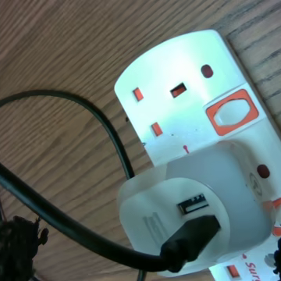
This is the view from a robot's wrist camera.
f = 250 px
Operator: Is the red-framed switches located at (x=232, y=116) at a distance of less than 1.8 inches from the tips of the gripper fingers? True or false?
Robot: false
Operator: What planar move lines the claw up with the white adapter located at (x=186, y=196), no forward motion?
Robot: 0.4 inches right; 0.3 inches up
Operator: How far forward, along the gripper's axis, is the white adapter located at (x=186, y=196) from the tips of the jaws?
Robot: approx. 0.4 inches
